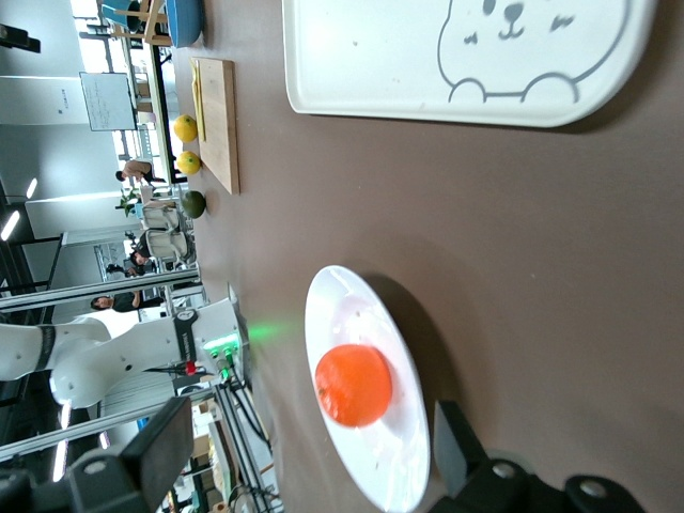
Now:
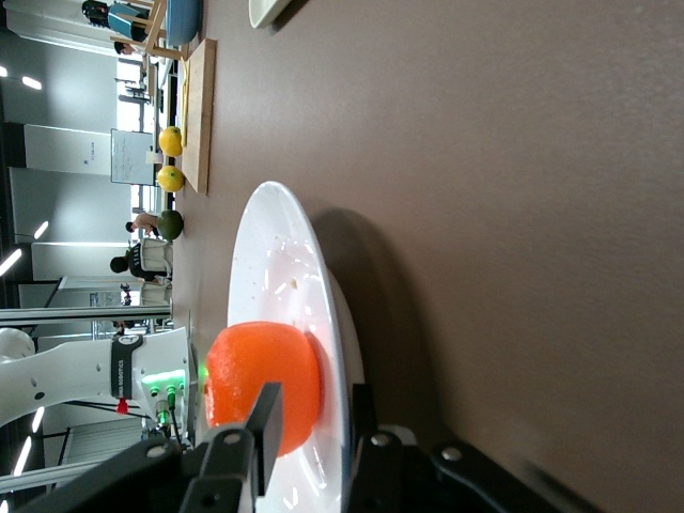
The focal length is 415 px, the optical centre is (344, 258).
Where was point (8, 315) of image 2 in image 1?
[57, 294]
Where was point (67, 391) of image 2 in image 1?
[148, 362]
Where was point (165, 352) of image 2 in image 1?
[217, 322]
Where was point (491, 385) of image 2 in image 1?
[482, 401]
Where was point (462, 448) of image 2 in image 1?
on the gripper
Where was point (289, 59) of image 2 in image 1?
[332, 150]
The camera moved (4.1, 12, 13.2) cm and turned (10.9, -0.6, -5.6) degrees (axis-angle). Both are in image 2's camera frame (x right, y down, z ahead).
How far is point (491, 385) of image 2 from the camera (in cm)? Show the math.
In image 1: (482, 401)
Lens distortion: small
With the camera's turn undone = (482, 401) rotated by (-10.9, 0.6, 5.6) degrees = (480, 512)
Parallax in y = 512 − 385 = 127 px
Pixels from centre = 512 − 258 = 254 px
Depth = (focal length × move down − pixels from centre × move ahead) ÷ parallax = (415 × 12 − 254 × 13.2) ÷ 127 = (4980 − 3352.8) ÷ 127 = 1627.2 ÷ 127 = 12.8 cm
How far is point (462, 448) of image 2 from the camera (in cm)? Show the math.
In image 1: it moves with the camera, so can't triangulate
Depth by eye ≈ 11.0 cm
